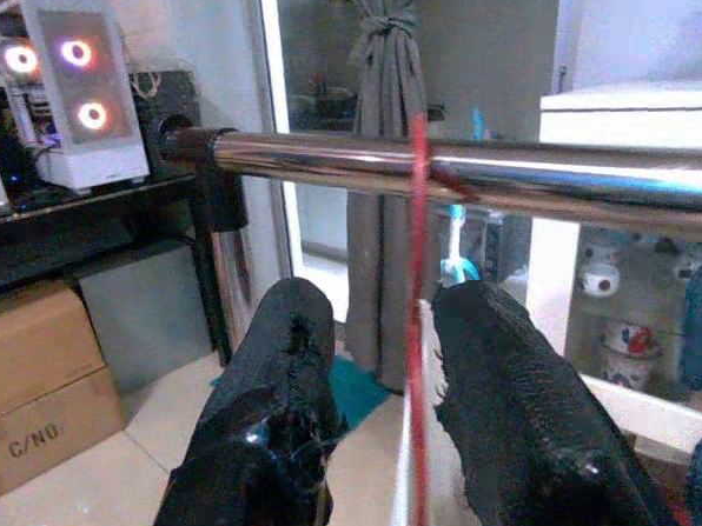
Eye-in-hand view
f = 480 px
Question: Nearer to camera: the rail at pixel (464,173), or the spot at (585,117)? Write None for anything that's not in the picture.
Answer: rail at pixel (464,173)

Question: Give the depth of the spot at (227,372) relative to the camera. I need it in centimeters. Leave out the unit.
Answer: 7

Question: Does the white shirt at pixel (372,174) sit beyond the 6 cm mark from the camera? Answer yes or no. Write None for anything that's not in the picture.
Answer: None

